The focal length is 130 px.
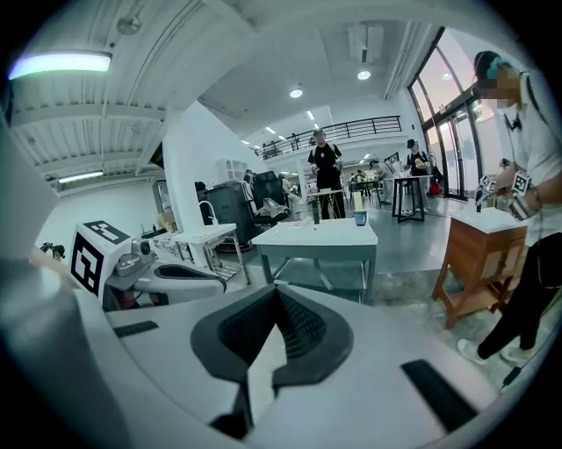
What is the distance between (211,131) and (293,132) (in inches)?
206.24

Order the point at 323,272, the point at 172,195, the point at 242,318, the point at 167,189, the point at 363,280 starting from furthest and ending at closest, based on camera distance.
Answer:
the point at 167,189, the point at 172,195, the point at 323,272, the point at 363,280, the point at 242,318

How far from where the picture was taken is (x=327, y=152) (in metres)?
1.83

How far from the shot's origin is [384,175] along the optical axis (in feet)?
10.20

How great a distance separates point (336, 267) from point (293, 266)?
358mm

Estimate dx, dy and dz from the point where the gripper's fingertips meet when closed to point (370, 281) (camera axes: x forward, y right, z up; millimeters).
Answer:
(469, 471, -260)

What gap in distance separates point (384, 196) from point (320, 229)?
385.3cm

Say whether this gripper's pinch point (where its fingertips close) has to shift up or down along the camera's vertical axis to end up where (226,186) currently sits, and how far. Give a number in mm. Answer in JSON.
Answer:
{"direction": "up", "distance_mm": 544}

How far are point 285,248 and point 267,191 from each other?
1.64 m

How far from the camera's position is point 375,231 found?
1.76 metres

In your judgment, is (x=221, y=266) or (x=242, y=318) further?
(x=221, y=266)

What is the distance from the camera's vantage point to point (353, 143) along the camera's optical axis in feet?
16.79

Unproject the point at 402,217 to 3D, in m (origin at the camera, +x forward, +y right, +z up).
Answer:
(1.858, 2.160, 0.061)

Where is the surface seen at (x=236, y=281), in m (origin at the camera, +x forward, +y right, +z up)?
(1.334, -0.472, -0.659)

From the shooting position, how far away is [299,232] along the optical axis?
2.770 ft

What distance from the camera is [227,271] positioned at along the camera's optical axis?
1.53 metres

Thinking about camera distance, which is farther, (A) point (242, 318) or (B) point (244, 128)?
(B) point (244, 128)

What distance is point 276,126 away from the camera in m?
6.63

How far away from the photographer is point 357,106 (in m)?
4.57

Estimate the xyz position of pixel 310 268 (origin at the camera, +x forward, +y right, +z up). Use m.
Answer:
(1.020, 0.243, -0.382)

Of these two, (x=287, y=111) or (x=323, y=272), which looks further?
(x=287, y=111)

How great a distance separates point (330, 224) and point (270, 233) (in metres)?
0.42

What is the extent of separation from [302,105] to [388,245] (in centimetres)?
717.3

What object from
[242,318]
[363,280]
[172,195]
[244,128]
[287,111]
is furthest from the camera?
[244,128]

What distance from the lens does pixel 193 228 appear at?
66.30 inches

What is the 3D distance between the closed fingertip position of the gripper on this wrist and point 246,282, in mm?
1387

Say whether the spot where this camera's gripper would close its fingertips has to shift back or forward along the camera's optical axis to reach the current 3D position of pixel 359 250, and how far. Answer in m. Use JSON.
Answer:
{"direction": "forward", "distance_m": 0.459}
